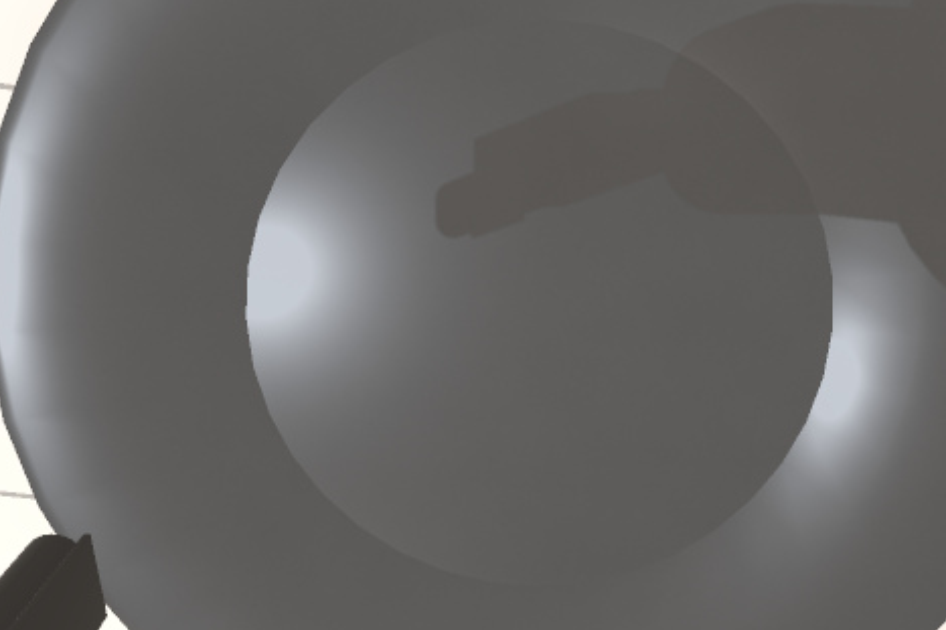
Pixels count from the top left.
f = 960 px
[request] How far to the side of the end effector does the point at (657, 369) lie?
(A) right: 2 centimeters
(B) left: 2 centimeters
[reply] A
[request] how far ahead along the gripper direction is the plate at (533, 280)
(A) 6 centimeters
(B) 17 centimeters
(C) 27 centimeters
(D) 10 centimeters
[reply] D
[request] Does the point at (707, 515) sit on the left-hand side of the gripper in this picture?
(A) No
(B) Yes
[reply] A
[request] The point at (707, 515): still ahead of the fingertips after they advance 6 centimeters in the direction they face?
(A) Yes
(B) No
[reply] A
